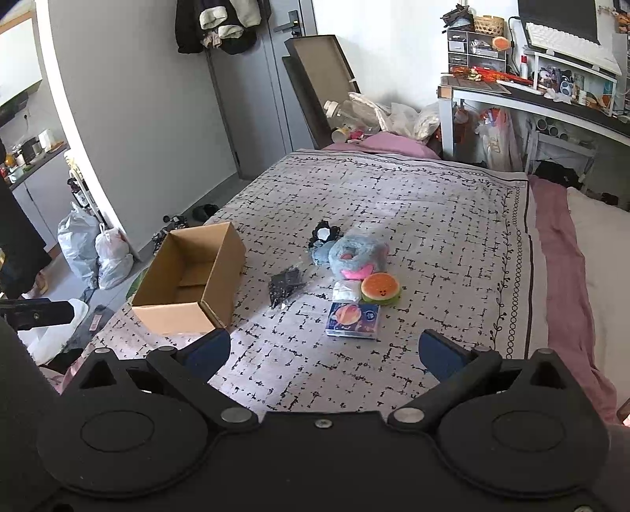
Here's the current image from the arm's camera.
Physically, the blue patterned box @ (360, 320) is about 72 millimeters in length.
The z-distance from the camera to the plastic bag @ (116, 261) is 1315 millimeters.
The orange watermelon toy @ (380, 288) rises 32 millimeters from the bed.
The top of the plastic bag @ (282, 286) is 23 millimeters above the bed.
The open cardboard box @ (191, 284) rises 90 millimeters from the bed.
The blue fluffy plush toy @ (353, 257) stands 61 millimeters high.
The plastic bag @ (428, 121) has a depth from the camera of 903 millimeters.
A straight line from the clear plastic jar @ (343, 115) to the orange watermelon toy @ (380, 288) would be 853 millimeters long.
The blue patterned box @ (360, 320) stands 28 millimeters high.
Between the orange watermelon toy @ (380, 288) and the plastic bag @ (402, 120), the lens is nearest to the orange watermelon toy.
